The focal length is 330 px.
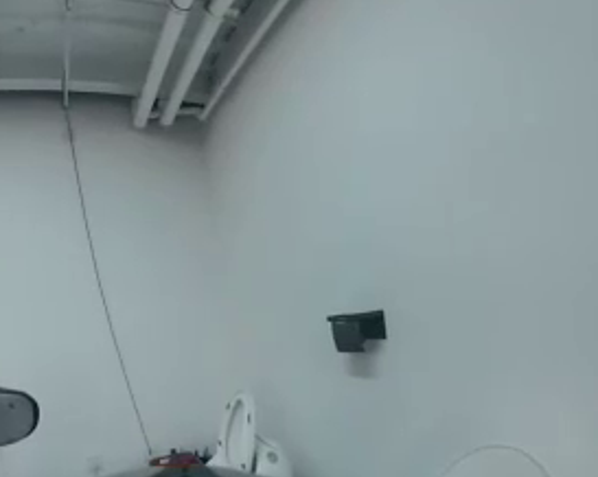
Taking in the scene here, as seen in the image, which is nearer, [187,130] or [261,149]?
[261,149]

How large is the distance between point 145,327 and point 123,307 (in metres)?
0.18

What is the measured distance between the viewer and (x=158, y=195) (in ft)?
6.65

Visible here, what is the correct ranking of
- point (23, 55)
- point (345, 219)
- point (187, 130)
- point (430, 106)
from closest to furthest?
point (430, 106) < point (345, 219) < point (23, 55) < point (187, 130)

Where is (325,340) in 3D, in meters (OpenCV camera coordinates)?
(0.122, 0.418, 1.380)

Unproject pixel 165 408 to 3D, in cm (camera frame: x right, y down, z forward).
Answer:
(-72.8, 97.9, 162.6)

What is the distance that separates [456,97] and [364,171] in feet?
1.32

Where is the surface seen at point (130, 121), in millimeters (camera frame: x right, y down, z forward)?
(-1107, -865, 2086)

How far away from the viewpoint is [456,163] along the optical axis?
1.00 meters

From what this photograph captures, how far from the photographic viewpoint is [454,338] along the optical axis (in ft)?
3.19

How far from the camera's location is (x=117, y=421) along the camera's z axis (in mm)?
1438

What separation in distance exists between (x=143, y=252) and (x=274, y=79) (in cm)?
122.2

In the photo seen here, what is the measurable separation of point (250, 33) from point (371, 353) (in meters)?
1.81

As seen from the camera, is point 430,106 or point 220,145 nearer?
point 430,106

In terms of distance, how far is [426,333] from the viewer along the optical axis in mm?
1043

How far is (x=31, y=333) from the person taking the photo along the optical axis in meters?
1.31

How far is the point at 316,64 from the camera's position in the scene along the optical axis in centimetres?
145.5

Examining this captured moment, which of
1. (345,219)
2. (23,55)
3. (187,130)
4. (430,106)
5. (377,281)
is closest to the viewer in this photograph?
(430,106)

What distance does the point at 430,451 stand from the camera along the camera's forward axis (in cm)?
95.7

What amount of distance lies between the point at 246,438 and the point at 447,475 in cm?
79.2

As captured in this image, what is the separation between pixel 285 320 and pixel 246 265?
1.468ft

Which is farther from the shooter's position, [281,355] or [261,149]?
[261,149]

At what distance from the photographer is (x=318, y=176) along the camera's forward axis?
4.758 ft
